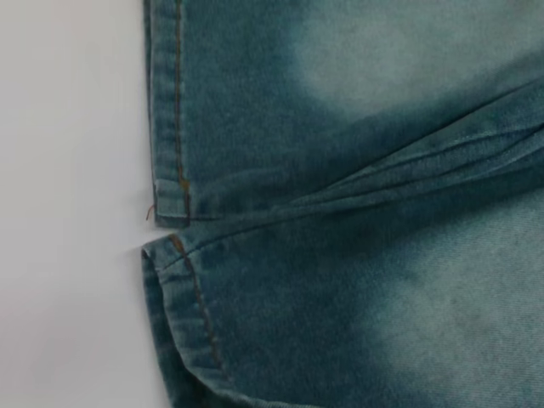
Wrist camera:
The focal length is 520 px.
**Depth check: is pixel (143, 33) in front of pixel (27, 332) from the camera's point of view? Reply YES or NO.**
NO

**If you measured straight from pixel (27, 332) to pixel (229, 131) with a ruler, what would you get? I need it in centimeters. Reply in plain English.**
Around 13.9 cm.

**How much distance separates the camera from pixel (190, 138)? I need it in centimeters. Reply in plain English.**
27.8 cm from the camera.

